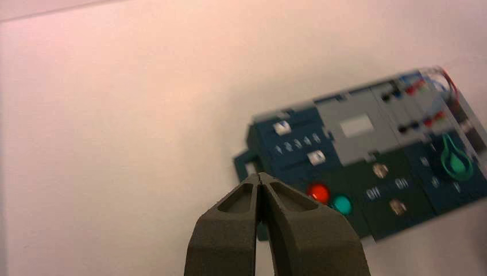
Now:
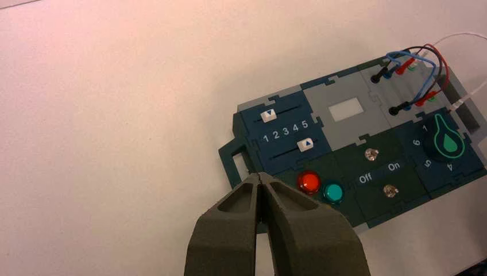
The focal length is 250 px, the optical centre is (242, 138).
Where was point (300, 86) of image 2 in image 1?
[312, 101]
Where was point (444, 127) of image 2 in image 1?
[451, 147]
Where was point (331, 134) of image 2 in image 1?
[341, 149]
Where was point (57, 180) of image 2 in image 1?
[75, 178]
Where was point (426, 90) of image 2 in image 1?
[436, 111]
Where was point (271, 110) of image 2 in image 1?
[283, 122]
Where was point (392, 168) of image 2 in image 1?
[400, 185]
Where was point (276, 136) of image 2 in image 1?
[288, 147]
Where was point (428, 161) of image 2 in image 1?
[435, 180]
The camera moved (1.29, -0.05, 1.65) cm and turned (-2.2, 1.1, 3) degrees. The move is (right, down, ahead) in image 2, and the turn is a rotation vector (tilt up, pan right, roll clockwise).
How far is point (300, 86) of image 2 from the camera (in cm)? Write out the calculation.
Same point in image 1: (312, 101)
Lens distortion: small
With the camera's turn undone = (312, 101) rotated by (2.2, -1.1, -3) degrees = (305, 88)
Shift in x = 305 − 300 = 5 px, too small to triangulate
Depth by eye ≈ 37.4 cm
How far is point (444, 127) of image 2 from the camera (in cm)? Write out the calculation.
Same point in image 1: (451, 147)
Lens distortion: small
With the camera's turn undone = (451, 147) rotated by (2.2, -1.1, -3) degrees = (443, 127)
Shift in x = 443 − 444 = -1 px, too small to triangulate
Depth by eye ≈ 34.4 cm
